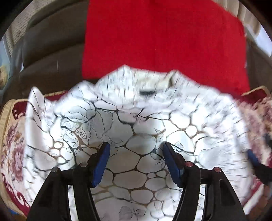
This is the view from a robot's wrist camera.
From the look of it, the red cloth located at (161,37) is 26.3 centimeters from the camera.
The actual distance between the red cloth located at (161,37) and the surface at (107,53) is close to 18.5 centimeters.
The z-distance from the camera to the surface at (80,66) is 28.1 centimeters.
The surface at (113,57) is at a depth of 28.0 centimeters.
